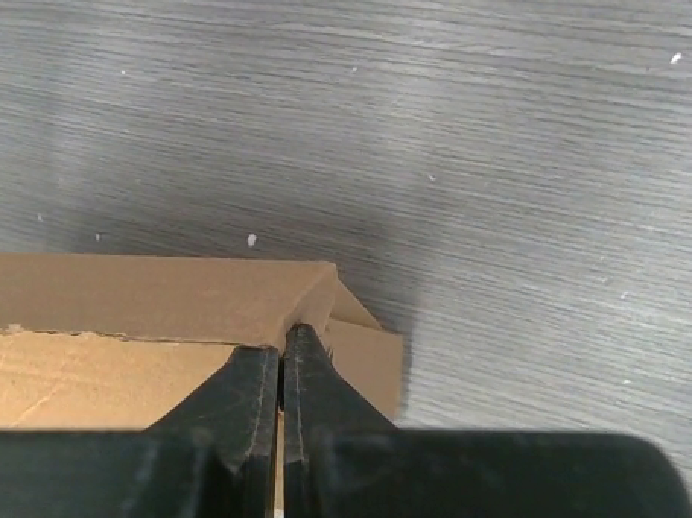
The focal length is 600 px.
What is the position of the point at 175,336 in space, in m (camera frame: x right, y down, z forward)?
(-0.039, 0.018, 0.133)

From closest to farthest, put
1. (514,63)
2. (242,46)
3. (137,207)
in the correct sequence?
(514,63) → (242,46) → (137,207)

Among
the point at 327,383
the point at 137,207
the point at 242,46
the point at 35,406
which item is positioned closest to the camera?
the point at 327,383

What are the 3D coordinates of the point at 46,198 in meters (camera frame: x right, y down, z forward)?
(-0.148, -0.030, 0.282)

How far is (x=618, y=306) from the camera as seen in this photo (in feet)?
0.77

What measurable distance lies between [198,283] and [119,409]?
0.05 m

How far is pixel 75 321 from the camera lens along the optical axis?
14.7cm

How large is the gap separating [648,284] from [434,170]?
90 mm

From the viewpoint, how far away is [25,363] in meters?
0.18

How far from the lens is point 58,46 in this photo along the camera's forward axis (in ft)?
0.87

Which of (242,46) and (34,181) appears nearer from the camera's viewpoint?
(242,46)

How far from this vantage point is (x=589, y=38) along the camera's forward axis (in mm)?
220

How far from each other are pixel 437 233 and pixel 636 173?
0.07 metres

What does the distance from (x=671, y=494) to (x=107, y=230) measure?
278 millimetres

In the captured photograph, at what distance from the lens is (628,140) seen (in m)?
0.22

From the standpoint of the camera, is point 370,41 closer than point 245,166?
Yes

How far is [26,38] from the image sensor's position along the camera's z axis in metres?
0.27

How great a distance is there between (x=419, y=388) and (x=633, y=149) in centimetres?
12.4

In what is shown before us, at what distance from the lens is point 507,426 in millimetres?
251

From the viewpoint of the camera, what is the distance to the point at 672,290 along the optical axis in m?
0.23

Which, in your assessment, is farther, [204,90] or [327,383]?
[204,90]

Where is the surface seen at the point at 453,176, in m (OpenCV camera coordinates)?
(0.042, -0.032, 0.238)

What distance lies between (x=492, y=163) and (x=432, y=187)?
2.4 cm
